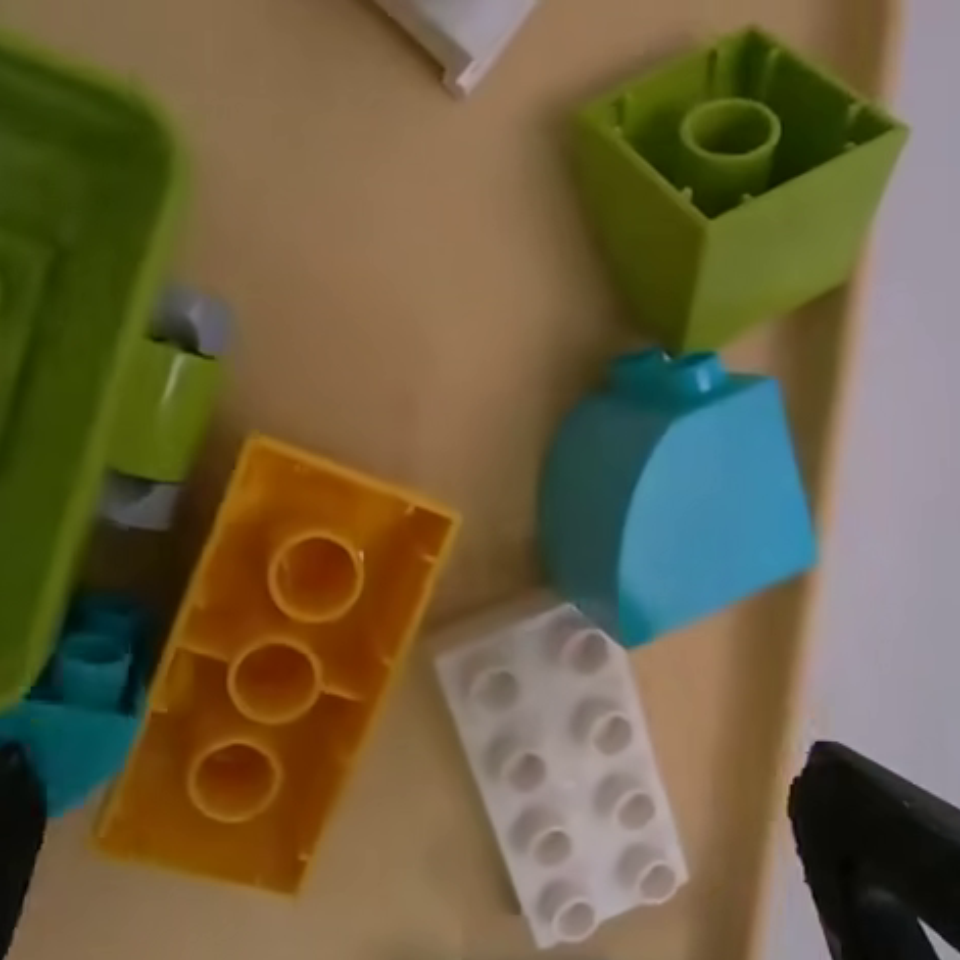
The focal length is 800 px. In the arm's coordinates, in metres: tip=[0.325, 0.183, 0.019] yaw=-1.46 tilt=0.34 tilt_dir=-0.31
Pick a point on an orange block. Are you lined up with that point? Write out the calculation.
Orange block: pixel (323, 556)
Where the gripper would land: (394, 731)
Gap right in the picture: about -0.009 m
Gap up in the picture: about 0.023 m
Picture right, in the arm's axes = (cos(yaw), sin(yaw)) = (cos(-1.46), sin(-1.46)) = (0.111, -0.994)
Picture up, in the arm's axes = (-sin(yaw), cos(yaw)) = (0.994, 0.111)
Move = gap right * picture right + gap up * picture up = -0.009 * (0.111, -0.994) + 0.023 * (0.994, 0.111) = (0.022, 0.011) m
Goal = tip + move = (0.325, 0.183) + (0.022, 0.011) = (0.347, 0.194) m
Distance to move = sqrt(0.022^2 + 0.011^2) = 0.025 m
Lined up (within 0.02 m)? 0.025 >= 0.02, so no
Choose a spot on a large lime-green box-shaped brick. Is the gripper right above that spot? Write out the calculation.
Large lime-green box-shaped brick: pixel (732, 168)
Where the gripper would land: (394, 731)
Gap right in the picture: about 0.048 m
Gap up in the picture: about 0.076 m
Picture right, in the arm's axes = (cos(yaw), sin(yaw)) = (cos(-1.46), sin(-1.46)) = (0.111, -0.994)
Picture up, in the arm's axes = (-sin(yaw), cos(yaw)) = (0.994, 0.111)
Move = gap right * picture right + gap up * picture up = 0.048 * (0.111, -0.994) + 0.076 * (0.994, 0.111) = (0.081, -0.039) m
Goal = tip + move = (0.325, 0.183) + (0.081, -0.039) = (0.406, 0.144) m
Distance to move = sqrt(0.081^2 + (-0.039)^2) = 0.090 m
Lined up (within 0.02 m)? 0.090 >= 0.02, so no
